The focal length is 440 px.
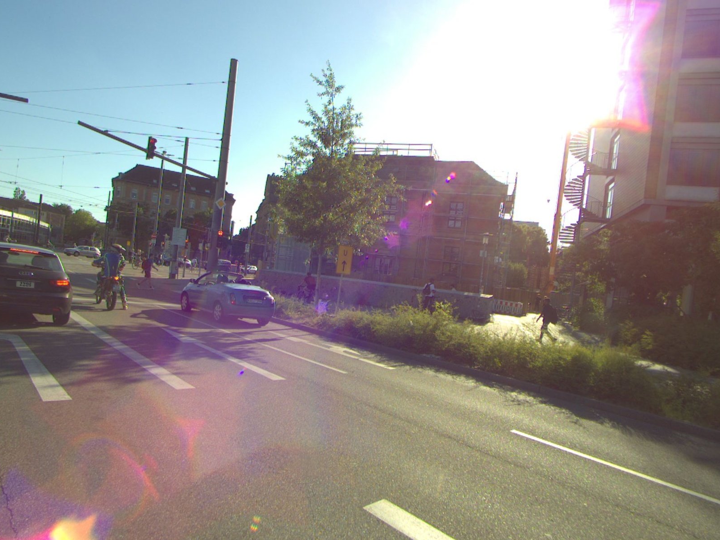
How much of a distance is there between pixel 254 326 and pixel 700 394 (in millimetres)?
10356

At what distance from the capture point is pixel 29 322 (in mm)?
8454

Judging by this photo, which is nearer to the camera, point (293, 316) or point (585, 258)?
point (293, 316)

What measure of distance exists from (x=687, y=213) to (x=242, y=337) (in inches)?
862

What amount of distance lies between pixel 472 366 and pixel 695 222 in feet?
66.0

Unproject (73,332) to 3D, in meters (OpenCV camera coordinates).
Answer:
(-5.31, 1.11, 7.98)

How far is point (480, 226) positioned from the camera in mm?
41153

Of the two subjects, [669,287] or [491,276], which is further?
[491,276]

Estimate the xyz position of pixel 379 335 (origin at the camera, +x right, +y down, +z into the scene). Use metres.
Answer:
(0.50, 1.64, 11.54)

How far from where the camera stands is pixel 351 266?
47.1 ft

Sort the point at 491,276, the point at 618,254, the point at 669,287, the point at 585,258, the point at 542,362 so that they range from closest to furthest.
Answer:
the point at 542,362, the point at 669,287, the point at 618,254, the point at 585,258, the point at 491,276

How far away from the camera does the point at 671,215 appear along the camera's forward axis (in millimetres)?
27686

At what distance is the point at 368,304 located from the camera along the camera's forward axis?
25.1 m

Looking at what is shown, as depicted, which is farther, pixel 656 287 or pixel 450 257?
pixel 450 257

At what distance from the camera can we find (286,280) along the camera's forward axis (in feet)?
90.4

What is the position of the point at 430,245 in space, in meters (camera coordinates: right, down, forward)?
(6.63, -2.16, 42.25)

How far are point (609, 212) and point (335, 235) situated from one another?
29.6 meters

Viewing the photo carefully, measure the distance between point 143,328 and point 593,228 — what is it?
129 ft

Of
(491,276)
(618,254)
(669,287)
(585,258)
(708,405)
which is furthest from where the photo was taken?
(491,276)

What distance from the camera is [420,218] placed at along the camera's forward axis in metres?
42.1

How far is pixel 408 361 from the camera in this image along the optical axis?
33.1ft

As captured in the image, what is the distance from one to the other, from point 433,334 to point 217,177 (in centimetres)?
1407

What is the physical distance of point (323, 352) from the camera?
9.64 m
